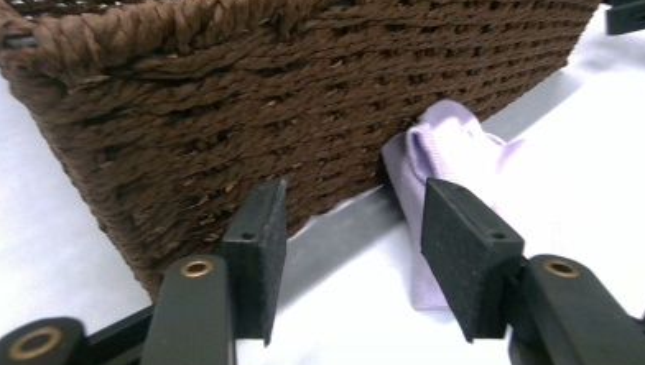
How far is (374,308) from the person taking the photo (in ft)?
0.53

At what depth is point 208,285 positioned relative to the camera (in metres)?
0.06

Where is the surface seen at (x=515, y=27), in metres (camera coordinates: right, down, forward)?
(0.112, -0.090, 0.208)

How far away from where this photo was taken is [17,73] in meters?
0.07

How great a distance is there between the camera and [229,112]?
109 mm

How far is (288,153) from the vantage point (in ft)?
0.46

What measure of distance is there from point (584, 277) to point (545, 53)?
263 mm

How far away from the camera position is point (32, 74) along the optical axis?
0.07m

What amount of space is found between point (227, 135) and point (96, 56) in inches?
1.78

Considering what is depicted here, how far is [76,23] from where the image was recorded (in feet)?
0.23

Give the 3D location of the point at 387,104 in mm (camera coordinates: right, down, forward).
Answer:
(30, -36, 164)

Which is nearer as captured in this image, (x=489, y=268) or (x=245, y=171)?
(x=489, y=268)

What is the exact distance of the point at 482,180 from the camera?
0.17m

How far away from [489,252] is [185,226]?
3.83 inches

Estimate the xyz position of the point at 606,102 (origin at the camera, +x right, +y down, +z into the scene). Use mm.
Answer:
(235, -66, 297)

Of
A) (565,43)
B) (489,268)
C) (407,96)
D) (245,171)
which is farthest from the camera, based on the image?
(565,43)

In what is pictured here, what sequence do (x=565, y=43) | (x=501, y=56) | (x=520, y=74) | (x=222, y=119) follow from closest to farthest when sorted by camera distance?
1. (x=222, y=119)
2. (x=501, y=56)
3. (x=520, y=74)
4. (x=565, y=43)

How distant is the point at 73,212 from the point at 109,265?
0.135 ft

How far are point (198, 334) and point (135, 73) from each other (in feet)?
0.20

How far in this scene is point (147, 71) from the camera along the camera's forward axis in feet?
0.28

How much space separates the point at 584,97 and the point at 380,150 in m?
0.23

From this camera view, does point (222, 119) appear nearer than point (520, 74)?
Yes

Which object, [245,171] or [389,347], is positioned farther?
[389,347]
